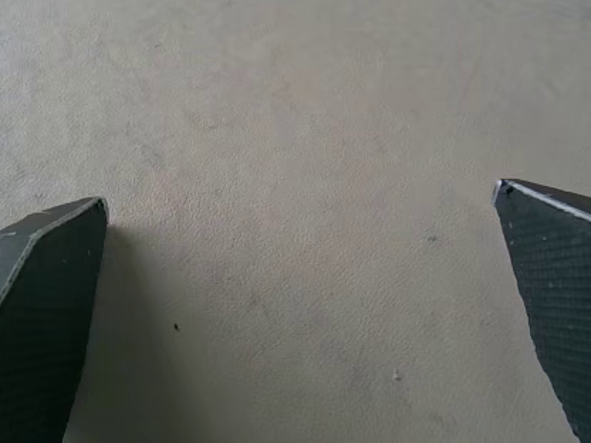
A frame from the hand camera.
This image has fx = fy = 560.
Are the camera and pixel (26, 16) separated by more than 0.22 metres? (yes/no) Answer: No
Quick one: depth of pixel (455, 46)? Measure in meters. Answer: 0.146
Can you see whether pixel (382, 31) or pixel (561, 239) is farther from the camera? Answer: pixel (382, 31)
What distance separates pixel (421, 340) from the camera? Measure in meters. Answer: 0.099
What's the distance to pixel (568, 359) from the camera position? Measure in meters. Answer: 0.084
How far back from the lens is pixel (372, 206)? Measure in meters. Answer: 0.114
